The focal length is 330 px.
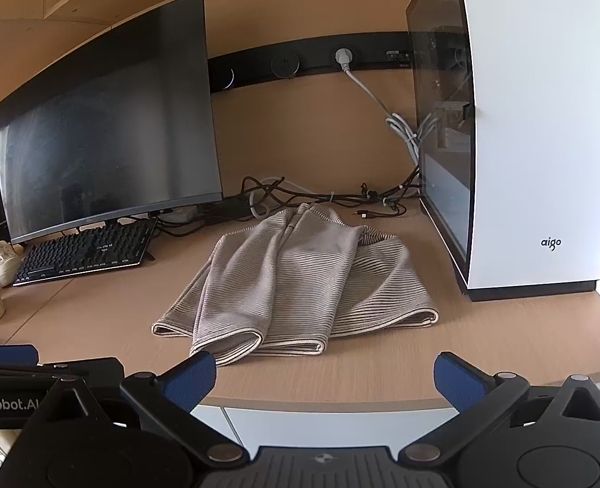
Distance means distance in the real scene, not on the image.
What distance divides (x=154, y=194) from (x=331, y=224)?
1.132ft

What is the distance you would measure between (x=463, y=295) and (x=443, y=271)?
62 mm

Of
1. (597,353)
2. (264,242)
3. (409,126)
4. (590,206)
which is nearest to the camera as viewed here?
(597,353)

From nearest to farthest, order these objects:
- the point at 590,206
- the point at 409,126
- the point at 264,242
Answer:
the point at 590,206, the point at 264,242, the point at 409,126

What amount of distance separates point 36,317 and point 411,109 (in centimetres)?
85.6

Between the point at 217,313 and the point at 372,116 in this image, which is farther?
the point at 372,116

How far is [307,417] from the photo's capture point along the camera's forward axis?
271 millimetres

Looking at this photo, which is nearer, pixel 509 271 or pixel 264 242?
pixel 509 271

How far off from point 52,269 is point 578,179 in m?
0.934

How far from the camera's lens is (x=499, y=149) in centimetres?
27.8

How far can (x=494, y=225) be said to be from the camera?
1.020 ft

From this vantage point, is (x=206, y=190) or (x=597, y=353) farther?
(x=206, y=190)

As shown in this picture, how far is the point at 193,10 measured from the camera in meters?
0.480

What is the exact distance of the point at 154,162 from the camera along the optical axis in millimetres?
589

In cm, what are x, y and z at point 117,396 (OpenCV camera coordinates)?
(-5.2, 4.1, 7.8)

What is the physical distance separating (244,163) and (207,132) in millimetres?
214

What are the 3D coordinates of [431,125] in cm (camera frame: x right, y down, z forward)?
(20.9, -19.7, 49.5)

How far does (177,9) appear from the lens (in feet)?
1.579

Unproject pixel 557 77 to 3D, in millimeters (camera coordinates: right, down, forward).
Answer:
(248, -176, 231)

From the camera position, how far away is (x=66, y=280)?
604 mm

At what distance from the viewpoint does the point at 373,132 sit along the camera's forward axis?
0.687 m

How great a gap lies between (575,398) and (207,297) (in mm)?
399

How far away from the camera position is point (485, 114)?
10.52 inches
